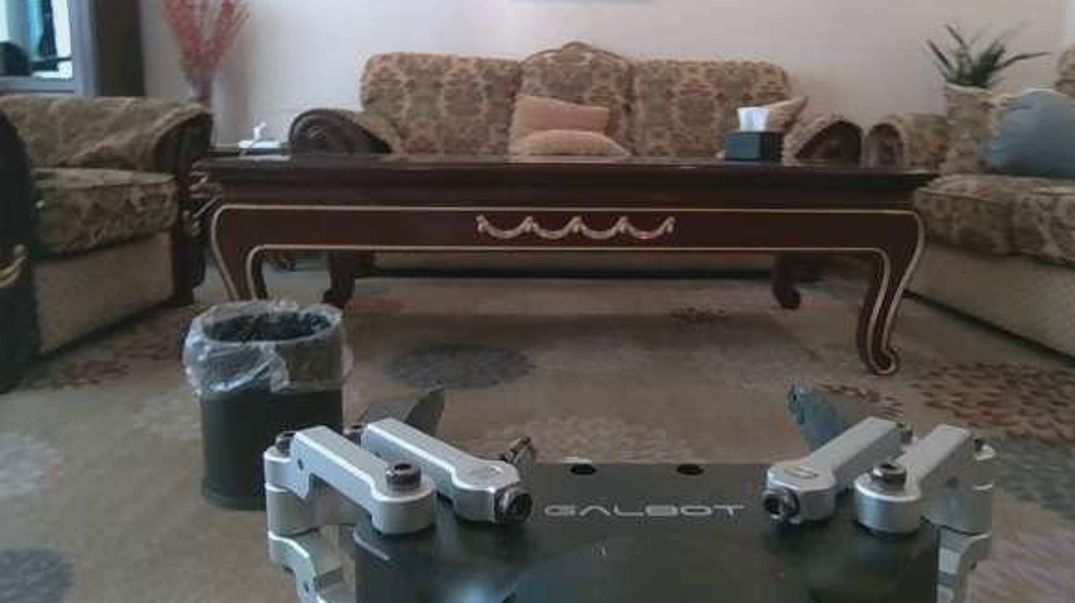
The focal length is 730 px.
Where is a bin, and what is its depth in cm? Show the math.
Position in the image: (269, 396)
Opposite edges: (200, 412), (343, 391)
Size in pixels = √((343 − 200)² + (412 − 391)²) = 145 px
Physical size ≈ 20.8 cm
Distance from the camera = focal length × physical size / size in pixels = 730 × 20.8 / 145 = 104.7 cm
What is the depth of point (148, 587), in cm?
90.6
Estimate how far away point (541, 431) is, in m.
1.408
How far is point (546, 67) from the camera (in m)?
3.459
